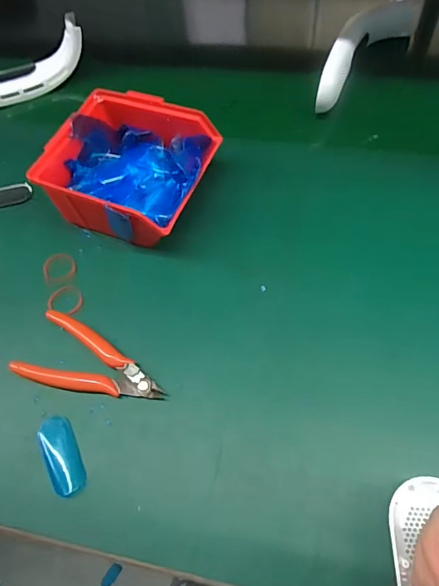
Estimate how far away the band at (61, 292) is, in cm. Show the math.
Edges: (47, 300), (83, 300)
True span ≈ 3.2 cm
Apparent span = 83 - 47 = 36 px
Focal length ≈ 400 px
Distance from the camera = focal length * true span / apparent span = 400 * 3.2 / 36 = 35.6 cm
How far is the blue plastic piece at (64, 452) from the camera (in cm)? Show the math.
Edges: (48, 417), (74, 494)
True span ≈ 5.9 cm
Apparent span = sqrt((74 - 48)^2 + (494 - 417)^2) = 81 px
Distance from the camera = focal length * true span / apparent span = 400 * 5.9 / 81 = 29.1 cm
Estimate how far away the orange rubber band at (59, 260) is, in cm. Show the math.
Edges: (42, 268), (76, 268)
True span ≈ 3.2 cm
Apparent span = 76 - 42 = 34 px
Distance from the camera = focal length * true span / apparent span = 400 * 3.2 / 34 = 37.6 cm
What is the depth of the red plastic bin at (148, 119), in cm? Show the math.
Edges: (160, 97), (85, 229)
True span ≈ 14.3 cm
Apparent span = sqrt((160 - 85)^2 + (229 - 97)^2) = 152 px
Distance from the camera = focal length * true span / apparent span = 400 * 14.3 / 152 = 37.6 cm
